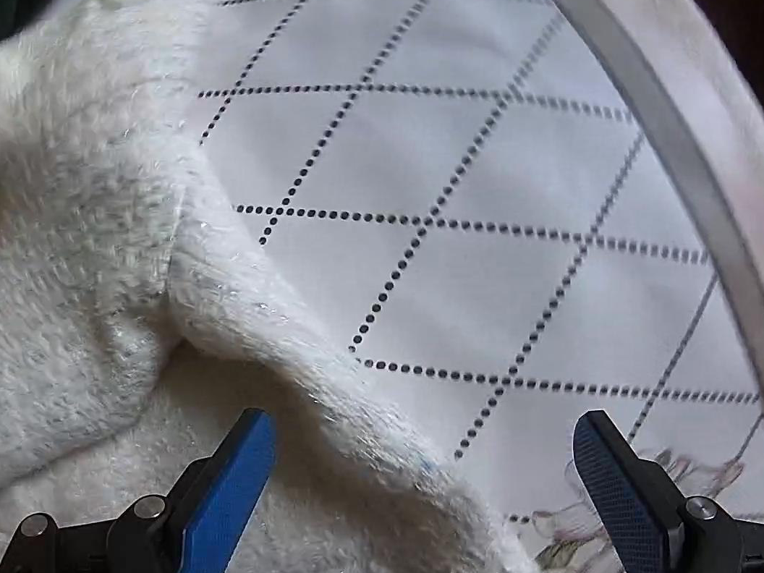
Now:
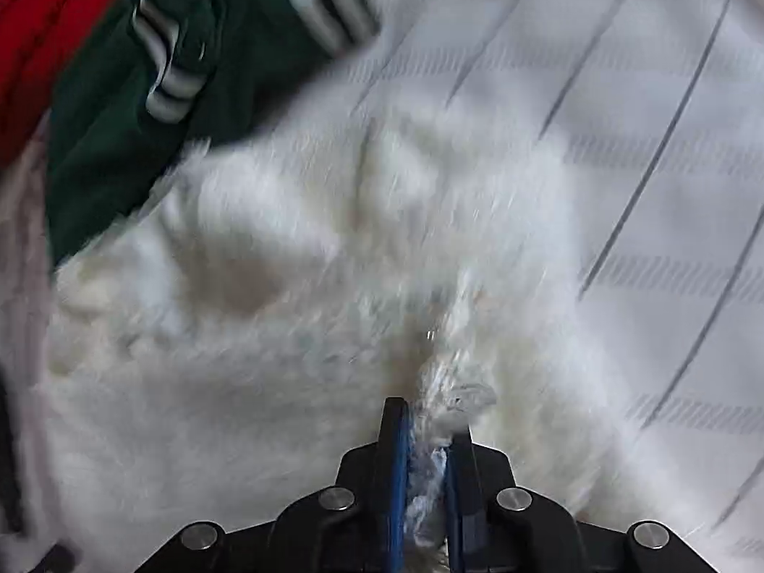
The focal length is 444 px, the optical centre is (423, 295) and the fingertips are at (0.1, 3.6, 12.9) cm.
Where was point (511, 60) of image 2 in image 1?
out of view
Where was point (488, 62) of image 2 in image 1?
out of view
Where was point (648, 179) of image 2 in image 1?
[298, 8]
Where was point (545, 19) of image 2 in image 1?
out of view
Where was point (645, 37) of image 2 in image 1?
out of view
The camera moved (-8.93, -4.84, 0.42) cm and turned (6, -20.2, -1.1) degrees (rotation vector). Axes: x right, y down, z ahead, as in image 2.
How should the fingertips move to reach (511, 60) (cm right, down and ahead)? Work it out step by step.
Same point in image 1: out of view, so can't triangulate
Depth ≈ 19.6 cm
Right of the camera ≈ 4.4 cm
Down from the camera ≈ -11.7 cm
Offset = (right, down, depth) - fingertips = (4.4, -11.7, 19.6) - (0.1, 3.6, 12.9) = (4.3, -15.3, 6.7) cm
Between the fingers? no
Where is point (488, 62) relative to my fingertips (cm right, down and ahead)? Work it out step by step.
Same point in image 1: out of view, so can't triangulate
Depth ≈ 20.2 cm
Right of the camera ≈ 3.3 cm
Down from the camera ≈ -11.8 cm
Offset = (right, down, depth) - fingertips = (3.3, -11.8, 20.2) - (0.1, 3.6, 12.9) = (3.2, -15.4, 7.3) cm
Between the fingers? no
